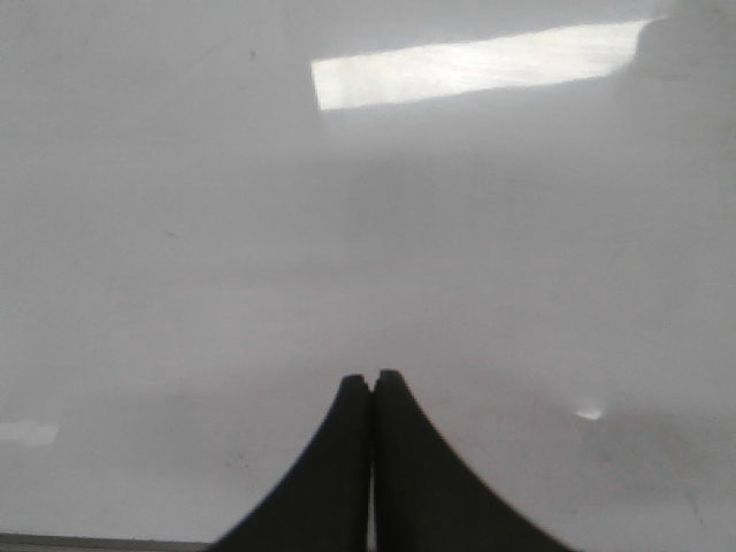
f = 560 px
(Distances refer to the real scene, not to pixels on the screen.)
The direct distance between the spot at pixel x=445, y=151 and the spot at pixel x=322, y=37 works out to 0.057m.
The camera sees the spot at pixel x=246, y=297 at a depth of 0.189m.
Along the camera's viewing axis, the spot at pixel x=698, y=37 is 0.167m out.
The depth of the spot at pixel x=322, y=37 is 0.189m.
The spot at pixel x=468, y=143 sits 0.178m from the camera.
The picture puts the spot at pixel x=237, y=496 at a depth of 0.189m.
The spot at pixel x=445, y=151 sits 0.179m from the camera.
